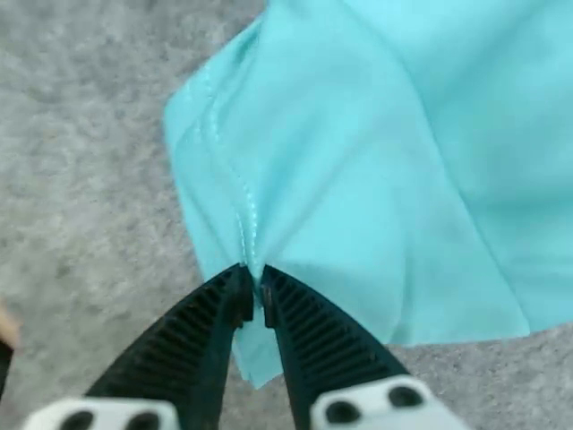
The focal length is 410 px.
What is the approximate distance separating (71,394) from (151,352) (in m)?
0.087

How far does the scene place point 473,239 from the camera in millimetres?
135

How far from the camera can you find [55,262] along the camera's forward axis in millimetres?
129

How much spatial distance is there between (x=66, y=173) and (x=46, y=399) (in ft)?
0.296

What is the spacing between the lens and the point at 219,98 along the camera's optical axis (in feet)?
0.364

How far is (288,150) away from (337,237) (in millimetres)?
33

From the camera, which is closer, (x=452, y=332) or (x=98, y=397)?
(x=98, y=397)

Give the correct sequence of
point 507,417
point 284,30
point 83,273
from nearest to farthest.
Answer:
point 284,30
point 83,273
point 507,417

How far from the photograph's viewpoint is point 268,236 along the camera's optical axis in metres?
0.126

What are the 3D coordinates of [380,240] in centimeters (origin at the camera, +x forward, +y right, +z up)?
(13.1, 3.2, -1.0)

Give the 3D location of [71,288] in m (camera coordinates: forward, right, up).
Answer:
(0.133, -0.068, -0.026)

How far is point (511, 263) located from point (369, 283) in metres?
0.049

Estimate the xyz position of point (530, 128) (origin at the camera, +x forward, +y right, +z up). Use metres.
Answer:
(0.121, 0.074, 0.024)

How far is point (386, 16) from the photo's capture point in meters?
0.109

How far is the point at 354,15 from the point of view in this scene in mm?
108

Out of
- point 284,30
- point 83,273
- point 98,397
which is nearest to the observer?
point 98,397

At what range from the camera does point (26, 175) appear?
0.118m

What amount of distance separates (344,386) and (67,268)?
9.6 cm

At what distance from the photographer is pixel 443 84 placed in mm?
118

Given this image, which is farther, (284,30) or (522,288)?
(522,288)

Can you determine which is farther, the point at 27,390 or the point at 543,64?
the point at 27,390

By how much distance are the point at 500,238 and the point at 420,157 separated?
4.2 cm

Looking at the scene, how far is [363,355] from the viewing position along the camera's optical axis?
0.088 metres
